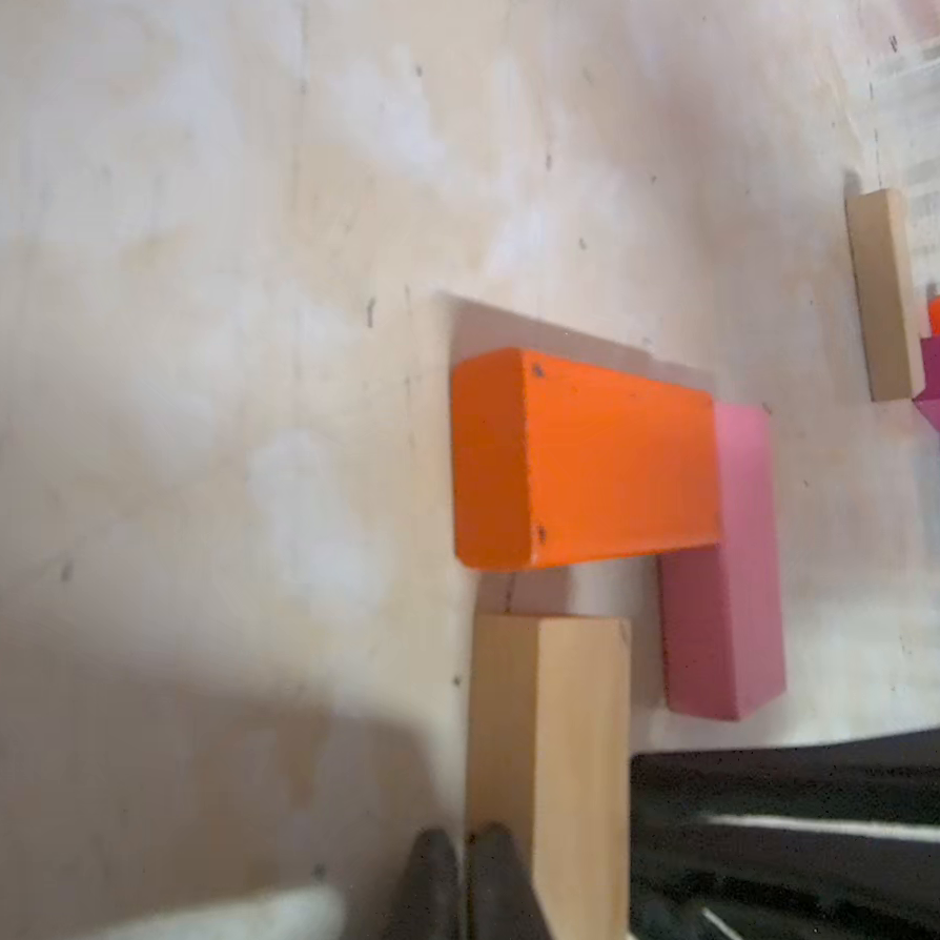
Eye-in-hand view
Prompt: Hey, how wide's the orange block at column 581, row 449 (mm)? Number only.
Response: 28

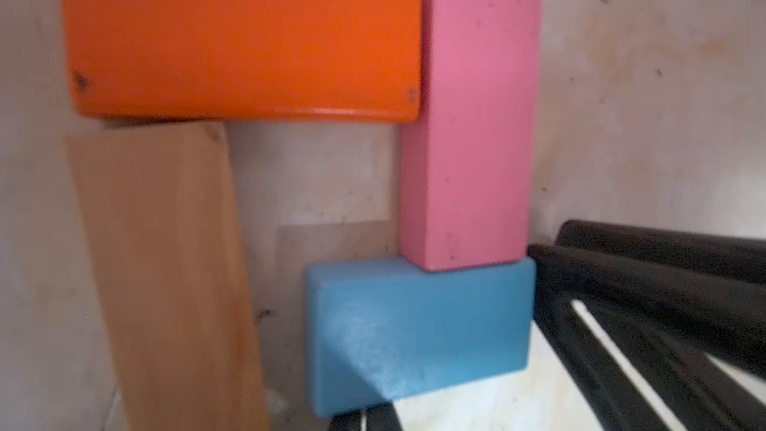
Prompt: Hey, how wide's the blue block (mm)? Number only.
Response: 28

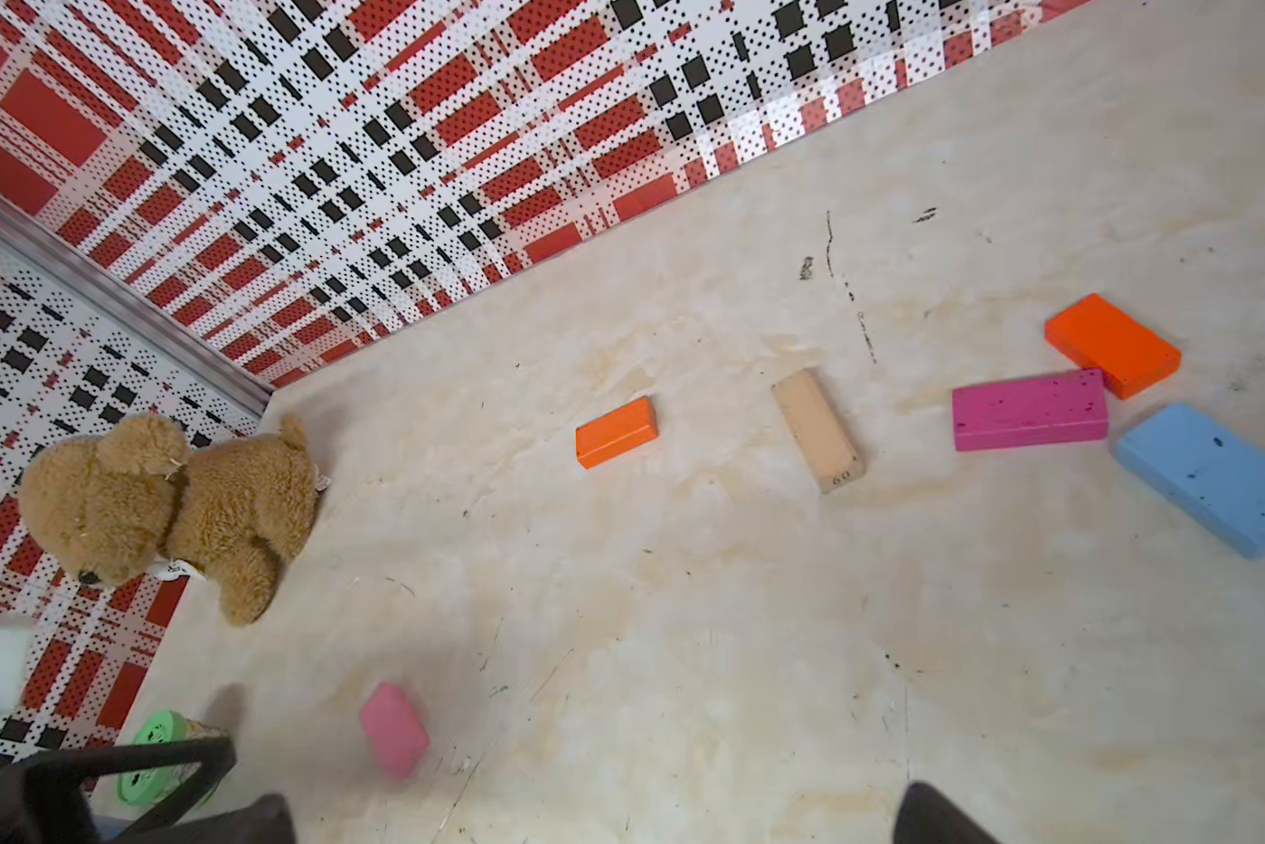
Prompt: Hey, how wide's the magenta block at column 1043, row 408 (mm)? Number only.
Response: 31

